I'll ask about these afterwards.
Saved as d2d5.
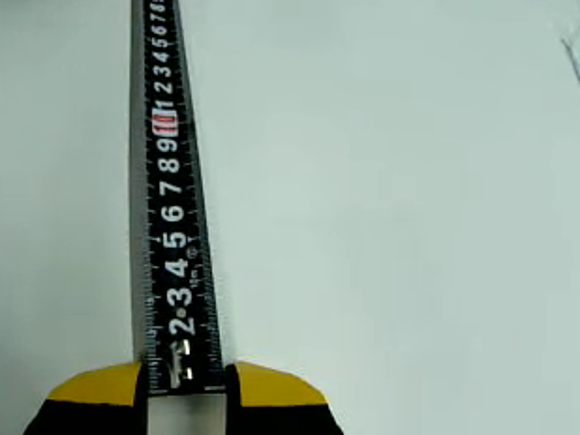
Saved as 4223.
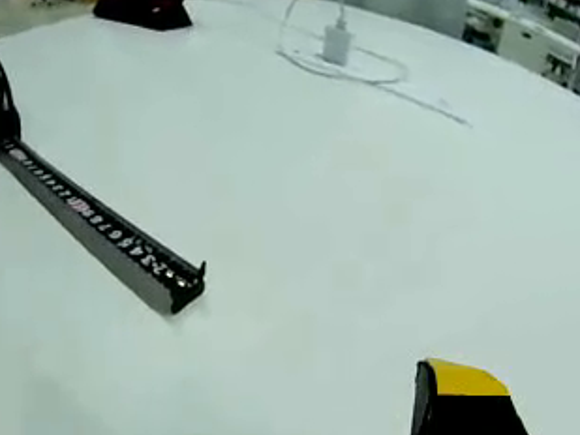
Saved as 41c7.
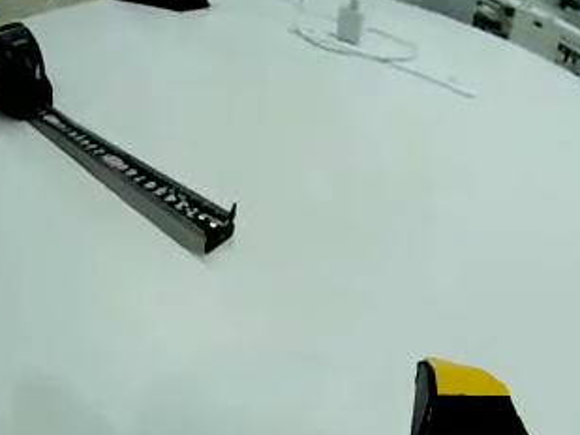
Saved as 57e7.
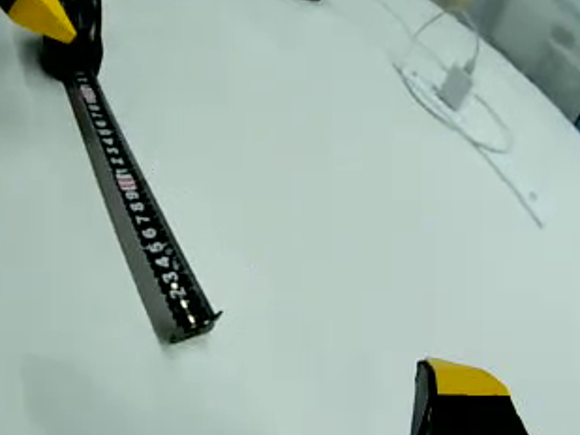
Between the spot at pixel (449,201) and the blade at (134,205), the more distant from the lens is the spot at pixel (449,201).
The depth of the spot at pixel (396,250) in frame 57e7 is 298 mm.
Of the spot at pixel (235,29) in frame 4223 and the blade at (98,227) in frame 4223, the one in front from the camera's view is the blade at (98,227) in frame 4223.
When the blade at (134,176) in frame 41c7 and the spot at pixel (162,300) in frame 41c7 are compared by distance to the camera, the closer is the spot at pixel (162,300) in frame 41c7.
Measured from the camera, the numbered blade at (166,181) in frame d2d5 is 145 mm away.
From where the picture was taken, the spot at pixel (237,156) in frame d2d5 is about 165 mm away.
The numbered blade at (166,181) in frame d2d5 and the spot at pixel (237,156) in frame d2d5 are 34 mm apart.
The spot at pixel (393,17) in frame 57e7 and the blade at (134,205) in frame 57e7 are 627 mm apart.
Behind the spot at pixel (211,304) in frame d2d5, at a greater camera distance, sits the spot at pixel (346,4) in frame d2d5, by 95 mm.
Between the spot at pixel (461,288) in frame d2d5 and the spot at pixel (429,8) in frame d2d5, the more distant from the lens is the spot at pixel (429,8) in frame d2d5.
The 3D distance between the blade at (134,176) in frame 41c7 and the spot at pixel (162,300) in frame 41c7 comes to 100 mm.
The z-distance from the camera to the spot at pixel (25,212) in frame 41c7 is 217 mm.
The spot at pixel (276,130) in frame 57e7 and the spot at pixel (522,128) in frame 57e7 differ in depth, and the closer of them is the spot at pixel (276,130) in frame 57e7.
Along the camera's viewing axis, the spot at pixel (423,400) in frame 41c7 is 106 mm out.
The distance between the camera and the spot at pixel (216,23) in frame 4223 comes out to 615 mm.
